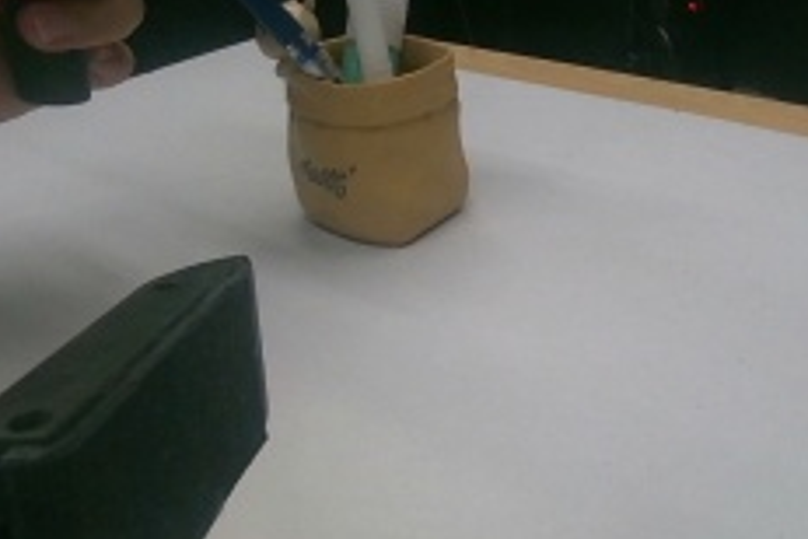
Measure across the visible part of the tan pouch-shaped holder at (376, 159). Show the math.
Actual size ≈ 7.9 cm
Edge pixels: (288, 153), (458, 133)
Size in pixels = sqrt((458 - 288)^2 + (153 - 133)^2) = 171 px
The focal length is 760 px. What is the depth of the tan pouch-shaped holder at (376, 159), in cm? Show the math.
Depth = focal length * actual size / size in pixels = 760 * 7.9 / 171 = 35.1 cm
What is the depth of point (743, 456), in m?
0.226
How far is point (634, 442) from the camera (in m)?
0.234
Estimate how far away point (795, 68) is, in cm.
193.5
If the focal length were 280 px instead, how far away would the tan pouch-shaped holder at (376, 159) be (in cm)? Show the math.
Depth = focal length * actual size / size in pixels = 280 * 7.9 / 171 = 12.9 cm
